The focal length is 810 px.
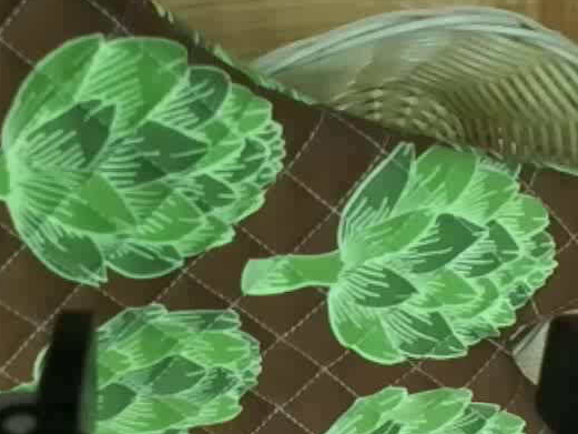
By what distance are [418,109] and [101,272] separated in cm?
14.1

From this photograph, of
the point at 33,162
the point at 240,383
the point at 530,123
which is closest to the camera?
the point at 33,162

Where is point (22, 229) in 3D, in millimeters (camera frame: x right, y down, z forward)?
(-76, 3, 224)

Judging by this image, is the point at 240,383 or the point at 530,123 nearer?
the point at 240,383

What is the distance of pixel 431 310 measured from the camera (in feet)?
0.898

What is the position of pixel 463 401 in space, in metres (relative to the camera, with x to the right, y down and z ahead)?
(0.059, 0.064, 0.291)

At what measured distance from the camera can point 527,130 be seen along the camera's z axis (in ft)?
1.077

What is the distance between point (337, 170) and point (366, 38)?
2.26 inches

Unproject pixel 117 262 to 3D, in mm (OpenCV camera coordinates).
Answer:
(-51, 13, 237)

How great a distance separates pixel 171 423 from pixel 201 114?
0.362 feet

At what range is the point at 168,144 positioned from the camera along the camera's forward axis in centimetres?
22.1

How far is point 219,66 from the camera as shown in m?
0.221

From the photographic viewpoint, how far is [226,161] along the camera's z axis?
0.755 feet

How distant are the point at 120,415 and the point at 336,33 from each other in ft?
0.478

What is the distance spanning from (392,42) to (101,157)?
11.6cm

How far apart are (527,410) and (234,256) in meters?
0.127

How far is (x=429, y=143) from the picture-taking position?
25.5 centimetres

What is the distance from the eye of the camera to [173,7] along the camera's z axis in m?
0.286

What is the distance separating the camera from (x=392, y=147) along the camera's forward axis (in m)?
0.249

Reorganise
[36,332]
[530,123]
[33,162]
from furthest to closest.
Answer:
[530,123]
[36,332]
[33,162]

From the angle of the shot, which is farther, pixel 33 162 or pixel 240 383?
pixel 240 383

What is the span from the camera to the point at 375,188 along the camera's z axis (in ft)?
0.823
